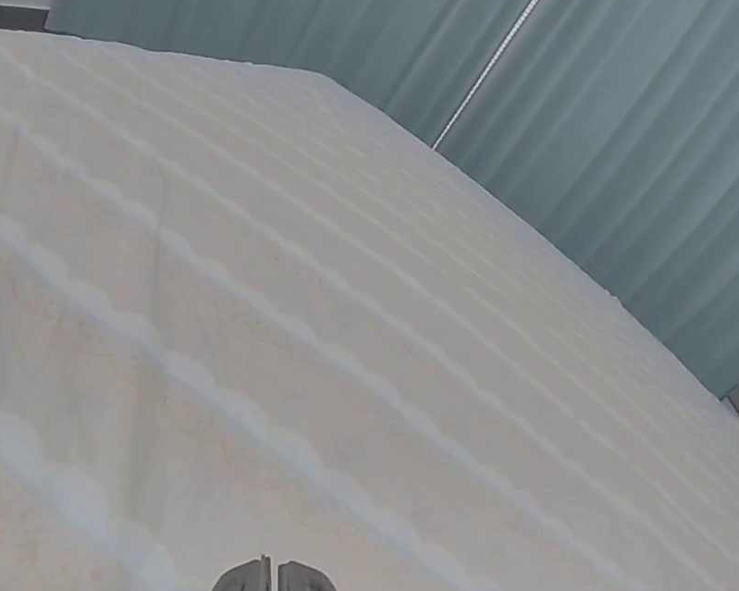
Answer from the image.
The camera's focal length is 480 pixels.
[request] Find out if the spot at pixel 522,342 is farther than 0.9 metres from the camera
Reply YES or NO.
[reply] NO
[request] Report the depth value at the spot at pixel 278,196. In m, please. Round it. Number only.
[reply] 0.38
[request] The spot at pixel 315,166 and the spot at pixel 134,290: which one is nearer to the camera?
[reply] spot at pixel 134,290
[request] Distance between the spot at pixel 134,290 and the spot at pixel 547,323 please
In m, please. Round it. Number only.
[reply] 0.48
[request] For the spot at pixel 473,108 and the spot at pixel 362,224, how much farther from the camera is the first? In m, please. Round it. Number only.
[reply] 0.97
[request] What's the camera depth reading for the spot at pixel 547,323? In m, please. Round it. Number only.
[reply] 0.57
